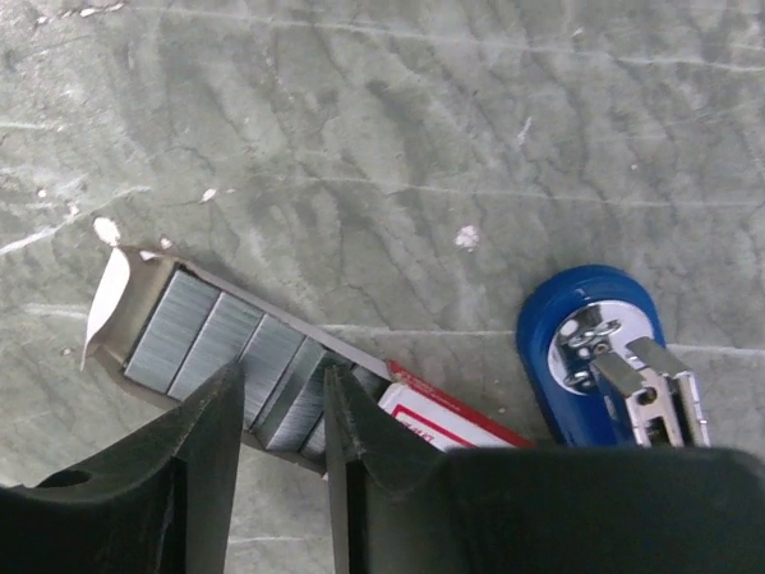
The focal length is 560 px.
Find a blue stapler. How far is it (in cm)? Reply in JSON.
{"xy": [616, 386], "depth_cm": 13.4}
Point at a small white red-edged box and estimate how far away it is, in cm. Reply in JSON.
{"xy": [436, 416], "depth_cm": 15.9}
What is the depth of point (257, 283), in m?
0.151
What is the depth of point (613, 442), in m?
0.153
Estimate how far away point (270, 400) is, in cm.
15.9
